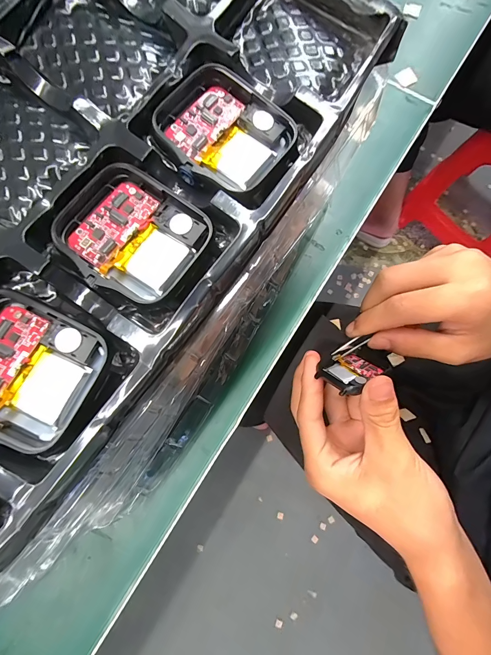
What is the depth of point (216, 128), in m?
0.100
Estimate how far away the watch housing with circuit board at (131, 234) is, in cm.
9.6
